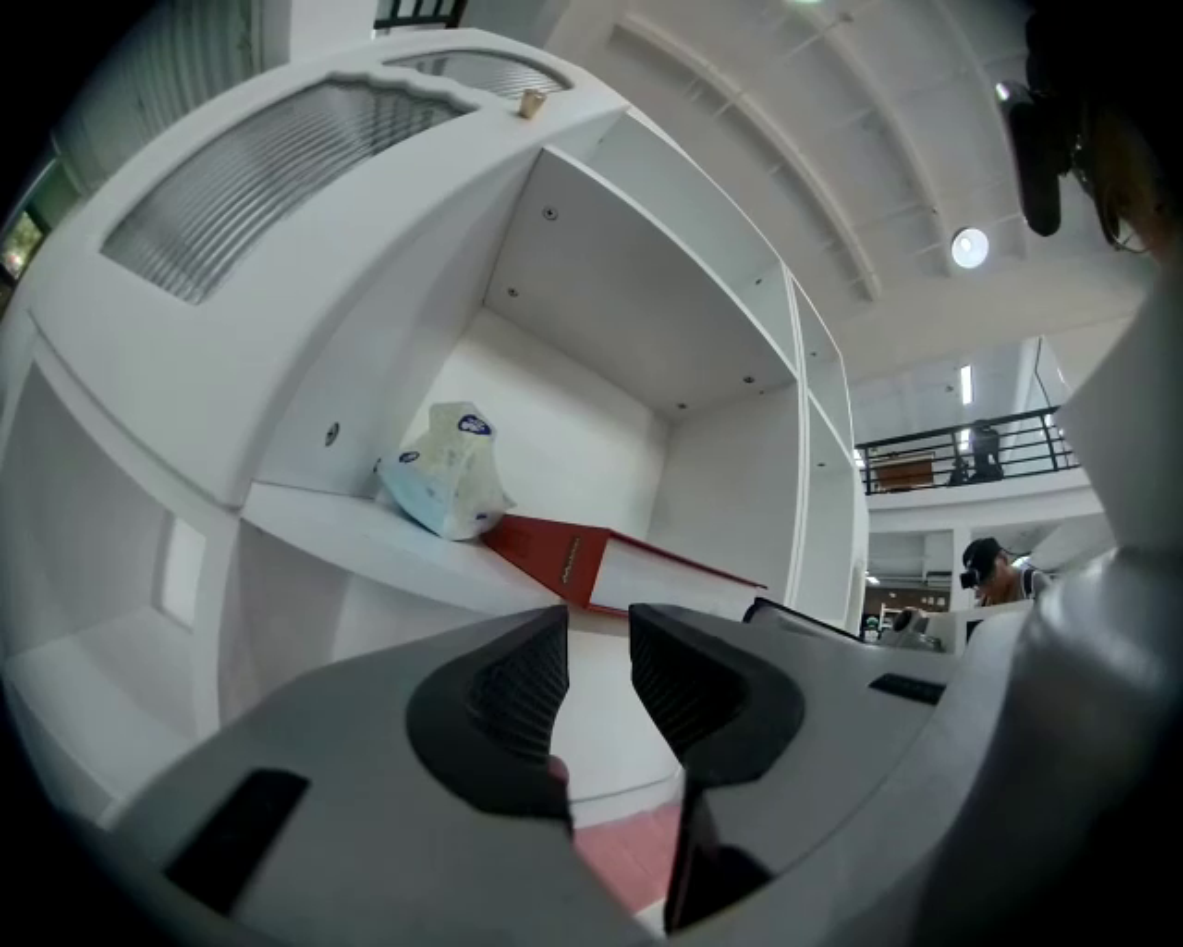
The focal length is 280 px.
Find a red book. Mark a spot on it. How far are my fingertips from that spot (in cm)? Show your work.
Where the fingertips would meet: at (613, 599), depth ~ 11.0 cm
Red book: at (601, 570), depth ~ 11.4 cm
Ahead = object depth - fingertip depth = 11.4 - 11.0 = 0.4 cm
Right of the fingertips ~ -0.5 cm
Down from the fingertips ~ -1.1 cm
Straight-line distance = sqrt(ahead**2 + right**2 + down**2) = sqrt(0.4**2 + (-0.5)**2 + (-1.1)**2) = 1.3 cm
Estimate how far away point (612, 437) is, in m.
0.442
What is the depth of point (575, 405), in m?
0.415
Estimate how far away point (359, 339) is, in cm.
10.9
